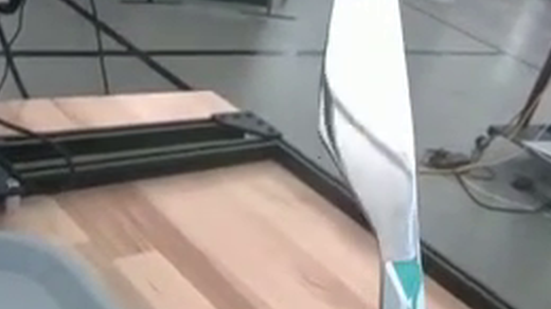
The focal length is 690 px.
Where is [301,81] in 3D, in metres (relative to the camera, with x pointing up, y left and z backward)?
(0.393, -0.155, -3.895)

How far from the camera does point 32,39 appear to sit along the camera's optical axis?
338.8 cm

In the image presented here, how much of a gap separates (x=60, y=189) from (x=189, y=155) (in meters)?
0.143

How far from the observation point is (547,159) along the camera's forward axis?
3.433 metres

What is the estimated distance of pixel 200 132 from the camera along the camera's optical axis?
782 mm

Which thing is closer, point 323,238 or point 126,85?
point 323,238

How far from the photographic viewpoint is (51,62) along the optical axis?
3.243 meters

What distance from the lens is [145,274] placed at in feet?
1.816

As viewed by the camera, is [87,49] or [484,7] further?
[484,7]

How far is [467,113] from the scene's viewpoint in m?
4.151

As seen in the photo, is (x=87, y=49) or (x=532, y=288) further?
(x=87, y=49)

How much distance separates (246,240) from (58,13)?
343.2 centimetres

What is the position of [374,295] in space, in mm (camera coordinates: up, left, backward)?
(-127, -89, -609)

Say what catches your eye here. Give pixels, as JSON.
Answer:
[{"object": "knife", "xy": [378, 106]}]

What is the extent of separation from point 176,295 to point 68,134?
0.238m

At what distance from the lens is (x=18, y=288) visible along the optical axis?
1.616 feet

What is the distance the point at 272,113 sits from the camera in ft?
11.090

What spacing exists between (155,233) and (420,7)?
5430 mm
